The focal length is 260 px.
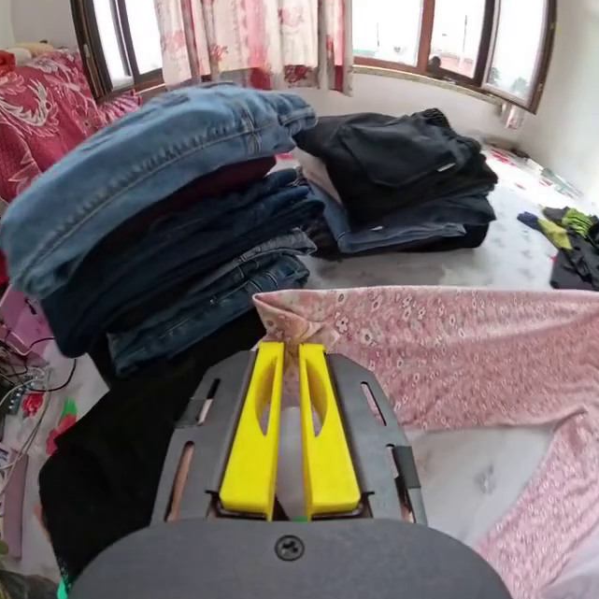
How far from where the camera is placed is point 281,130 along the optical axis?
0.252 meters

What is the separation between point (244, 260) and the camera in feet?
1.136

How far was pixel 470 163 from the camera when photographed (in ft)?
1.295

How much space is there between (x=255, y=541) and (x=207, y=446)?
0.109ft

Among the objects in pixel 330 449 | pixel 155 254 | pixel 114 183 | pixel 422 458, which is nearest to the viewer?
pixel 330 449

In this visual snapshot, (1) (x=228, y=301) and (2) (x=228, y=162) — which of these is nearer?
(2) (x=228, y=162)

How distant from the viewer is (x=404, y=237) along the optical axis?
1.726ft

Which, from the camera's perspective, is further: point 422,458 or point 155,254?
point 422,458

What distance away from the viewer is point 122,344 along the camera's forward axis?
29.0cm

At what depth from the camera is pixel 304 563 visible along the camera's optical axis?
3.5 centimetres

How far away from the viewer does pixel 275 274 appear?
0.357 metres

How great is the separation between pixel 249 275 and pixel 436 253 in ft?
1.608

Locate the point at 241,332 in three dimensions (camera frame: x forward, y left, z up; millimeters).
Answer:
(361, 82, -45)

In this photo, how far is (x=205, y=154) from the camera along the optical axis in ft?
0.713

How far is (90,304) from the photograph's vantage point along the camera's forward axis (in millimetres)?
204

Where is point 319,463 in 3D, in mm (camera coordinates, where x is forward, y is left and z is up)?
(64, -6, -45)

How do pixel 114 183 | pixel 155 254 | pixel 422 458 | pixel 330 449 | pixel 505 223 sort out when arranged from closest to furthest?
1. pixel 330 449
2. pixel 114 183
3. pixel 155 254
4. pixel 422 458
5. pixel 505 223

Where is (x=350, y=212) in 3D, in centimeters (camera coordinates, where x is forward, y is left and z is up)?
(42.6, -8.4, 14.6)

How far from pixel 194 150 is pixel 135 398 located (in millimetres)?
261

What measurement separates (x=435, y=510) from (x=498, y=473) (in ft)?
0.418

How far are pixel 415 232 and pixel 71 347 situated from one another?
1.964 ft

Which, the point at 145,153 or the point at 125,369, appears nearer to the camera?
the point at 145,153

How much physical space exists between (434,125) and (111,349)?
68.2cm
